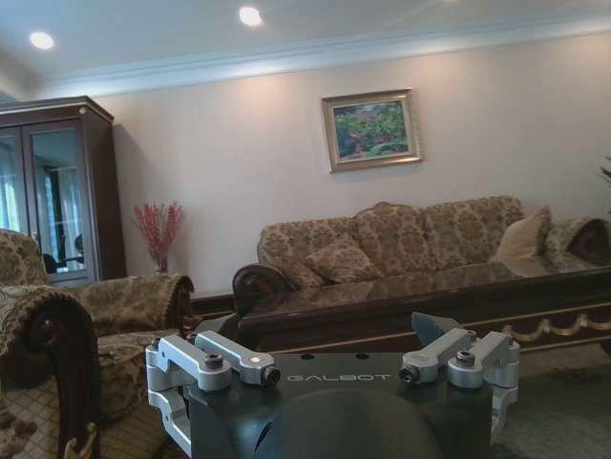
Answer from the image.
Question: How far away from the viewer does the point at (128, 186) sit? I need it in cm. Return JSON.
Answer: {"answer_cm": 300.4}

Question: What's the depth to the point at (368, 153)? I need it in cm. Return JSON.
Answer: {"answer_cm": 305.9}

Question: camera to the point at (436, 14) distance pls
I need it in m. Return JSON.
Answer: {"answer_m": 2.942}

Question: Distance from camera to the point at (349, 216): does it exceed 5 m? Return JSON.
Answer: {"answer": false}

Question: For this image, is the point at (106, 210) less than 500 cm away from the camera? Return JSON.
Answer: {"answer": true}

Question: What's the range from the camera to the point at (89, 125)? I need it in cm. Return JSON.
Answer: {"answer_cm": 268.2}

